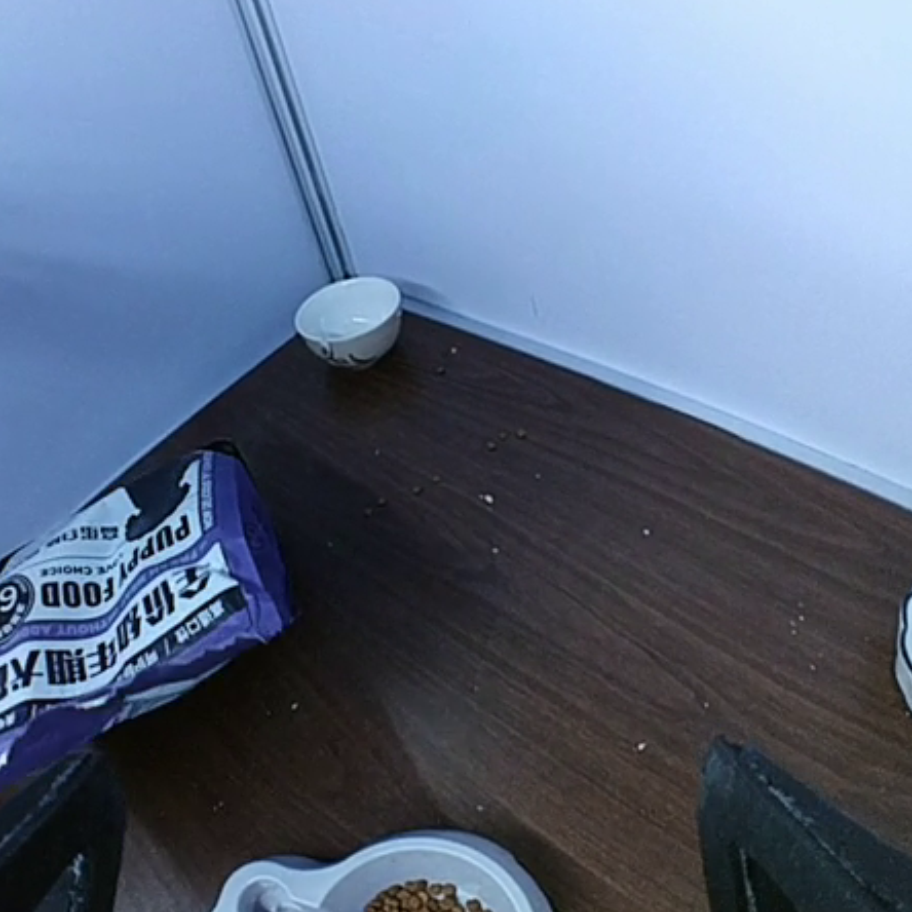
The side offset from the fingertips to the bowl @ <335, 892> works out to 3.9 cm left.
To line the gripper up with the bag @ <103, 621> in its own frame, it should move 19.9 cm left and 20.2 cm down.
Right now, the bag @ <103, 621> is 39.5 cm from the gripper tips.
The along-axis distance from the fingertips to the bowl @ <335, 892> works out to 14.3 cm.
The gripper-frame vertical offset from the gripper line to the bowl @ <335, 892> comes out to 30.0 cm down.
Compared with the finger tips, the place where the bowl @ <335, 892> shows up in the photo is lower.
